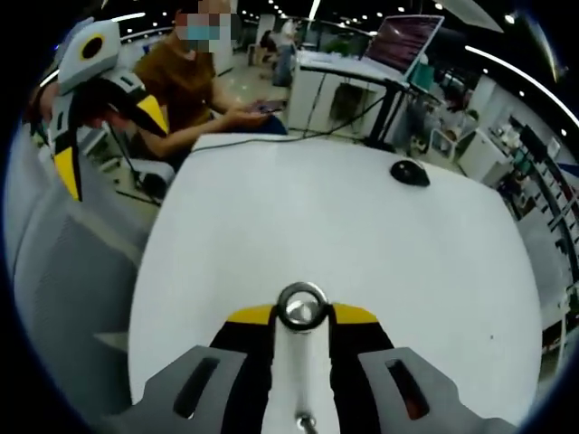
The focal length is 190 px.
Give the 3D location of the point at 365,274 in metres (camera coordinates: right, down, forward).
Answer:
(0.091, 0.069, 0.233)

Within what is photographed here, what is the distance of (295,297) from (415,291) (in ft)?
0.567

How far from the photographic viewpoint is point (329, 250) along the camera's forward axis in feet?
0.811

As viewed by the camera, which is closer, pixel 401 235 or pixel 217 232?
pixel 217 232

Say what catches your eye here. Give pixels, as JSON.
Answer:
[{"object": "washer", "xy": [303, 306]}]

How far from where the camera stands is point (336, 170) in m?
0.347

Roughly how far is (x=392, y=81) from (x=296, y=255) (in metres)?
0.424

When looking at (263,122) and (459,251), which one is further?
(263,122)

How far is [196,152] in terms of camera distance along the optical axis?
13.28 inches

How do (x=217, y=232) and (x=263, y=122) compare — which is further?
(x=263, y=122)

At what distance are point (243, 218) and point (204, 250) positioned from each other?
0.233 feet

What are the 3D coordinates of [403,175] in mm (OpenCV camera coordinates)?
(222, -95, 348)

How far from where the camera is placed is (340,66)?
328 millimetres

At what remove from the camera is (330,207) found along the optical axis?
0.291 meters

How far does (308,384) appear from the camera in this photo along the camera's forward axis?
14.7 centimetres

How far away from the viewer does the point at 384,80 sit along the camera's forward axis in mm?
317

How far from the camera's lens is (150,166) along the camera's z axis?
479mm

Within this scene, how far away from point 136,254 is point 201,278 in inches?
5.74
